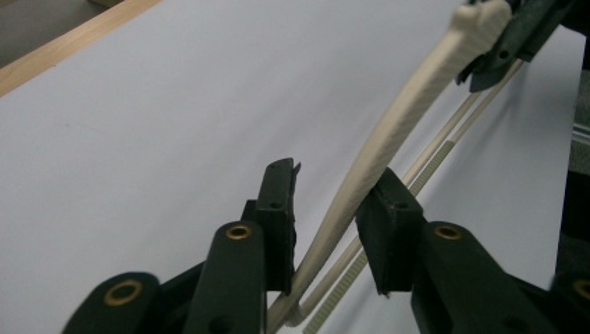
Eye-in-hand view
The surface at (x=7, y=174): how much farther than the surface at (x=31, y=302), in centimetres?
About 6.0 centimeters.

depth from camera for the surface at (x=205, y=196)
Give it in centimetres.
About 23.3 centimeters.

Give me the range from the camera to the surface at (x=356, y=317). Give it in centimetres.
About 18.1 centimeters.

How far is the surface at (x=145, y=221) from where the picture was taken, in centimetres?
About 22.3 centimeters.

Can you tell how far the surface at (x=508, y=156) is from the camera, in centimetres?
About 24.4 centimeters.

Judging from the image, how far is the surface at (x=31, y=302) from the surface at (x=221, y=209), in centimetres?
About 13.1 centimeters.

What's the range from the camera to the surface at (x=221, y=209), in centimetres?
About 22.7 centimeters.

